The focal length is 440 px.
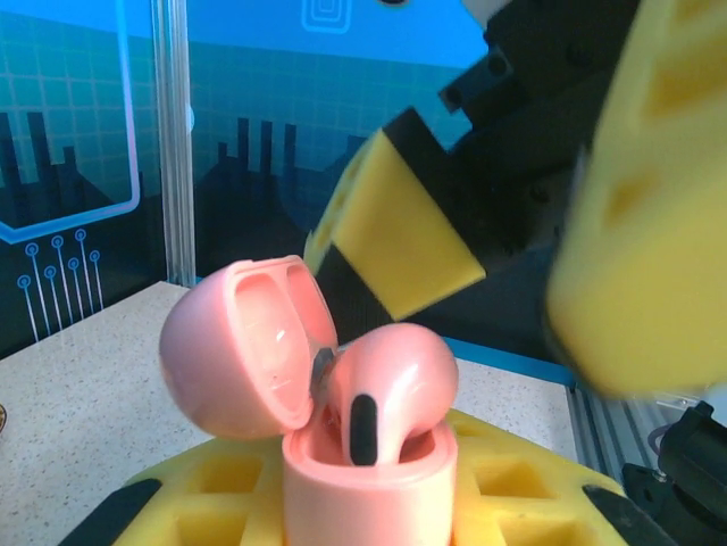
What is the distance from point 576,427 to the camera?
57.0cm

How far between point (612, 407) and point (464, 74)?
1.978ft

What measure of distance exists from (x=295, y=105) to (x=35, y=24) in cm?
33.4

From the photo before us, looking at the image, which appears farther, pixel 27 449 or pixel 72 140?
pixel 72 140

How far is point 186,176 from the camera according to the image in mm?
778

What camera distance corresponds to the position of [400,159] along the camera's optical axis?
131mm

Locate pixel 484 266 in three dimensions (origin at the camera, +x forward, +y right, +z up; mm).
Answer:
(142, 39, 2)

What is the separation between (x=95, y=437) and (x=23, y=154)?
14.08 inches

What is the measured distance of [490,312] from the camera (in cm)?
70.7

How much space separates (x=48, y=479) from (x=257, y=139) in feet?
1.76

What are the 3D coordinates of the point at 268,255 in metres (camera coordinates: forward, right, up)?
(0.799, -0.171, 0.031)

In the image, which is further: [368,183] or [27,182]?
[27,182]

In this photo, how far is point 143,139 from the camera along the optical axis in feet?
2.35

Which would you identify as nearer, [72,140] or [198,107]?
[72,140]

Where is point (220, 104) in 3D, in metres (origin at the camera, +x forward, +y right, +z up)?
(0.727, -0.236, 0.278)

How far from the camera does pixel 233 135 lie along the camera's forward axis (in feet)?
2.43

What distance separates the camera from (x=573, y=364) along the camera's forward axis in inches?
1.81

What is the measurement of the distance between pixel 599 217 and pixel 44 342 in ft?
2.38

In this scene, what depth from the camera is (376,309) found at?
12.1cm

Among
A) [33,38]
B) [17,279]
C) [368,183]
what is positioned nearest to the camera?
[368,183]

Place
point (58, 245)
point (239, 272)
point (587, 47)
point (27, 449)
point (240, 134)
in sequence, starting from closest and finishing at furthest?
point (239, 272) → point (587, 47) → point (27, 449) → point (58, 245) → point (240, 134)

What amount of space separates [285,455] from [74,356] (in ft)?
2.14

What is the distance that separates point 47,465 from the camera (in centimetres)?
41.9
